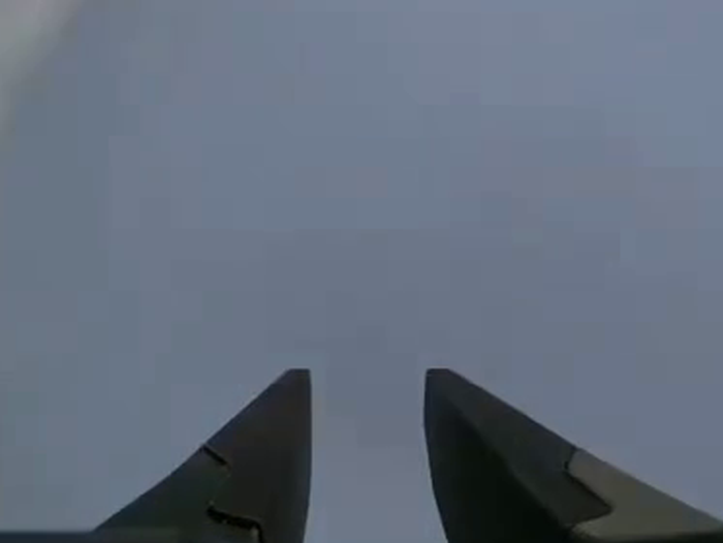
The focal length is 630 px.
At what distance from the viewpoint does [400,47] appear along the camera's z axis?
25.9cm

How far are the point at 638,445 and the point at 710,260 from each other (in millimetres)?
72

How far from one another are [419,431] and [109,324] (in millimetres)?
139

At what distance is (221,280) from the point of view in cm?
26.1

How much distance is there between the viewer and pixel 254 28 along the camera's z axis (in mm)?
269

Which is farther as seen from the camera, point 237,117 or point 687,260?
point 237,117

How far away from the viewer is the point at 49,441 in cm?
26.5

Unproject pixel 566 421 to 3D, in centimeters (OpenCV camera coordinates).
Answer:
(7.6, 5.6, 23.7)

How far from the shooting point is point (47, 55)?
281 mm

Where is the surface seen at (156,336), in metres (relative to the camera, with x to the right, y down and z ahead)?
(-0.088, 0.028, 0.263)

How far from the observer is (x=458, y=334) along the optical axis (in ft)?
0.805

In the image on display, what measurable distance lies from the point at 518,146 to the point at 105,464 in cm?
21.5

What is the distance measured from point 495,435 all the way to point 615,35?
0.705 feet

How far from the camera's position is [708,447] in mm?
229

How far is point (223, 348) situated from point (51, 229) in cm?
9.7

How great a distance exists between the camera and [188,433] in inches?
10.11

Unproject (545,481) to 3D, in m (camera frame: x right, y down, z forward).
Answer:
(0.020, 0.023, 0.068)

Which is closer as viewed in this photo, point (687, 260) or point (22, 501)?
point (687, 260)

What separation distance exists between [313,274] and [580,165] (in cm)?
11.1

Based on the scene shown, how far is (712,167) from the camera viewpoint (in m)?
0.238

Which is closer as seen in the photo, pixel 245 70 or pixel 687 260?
pixel 687 260
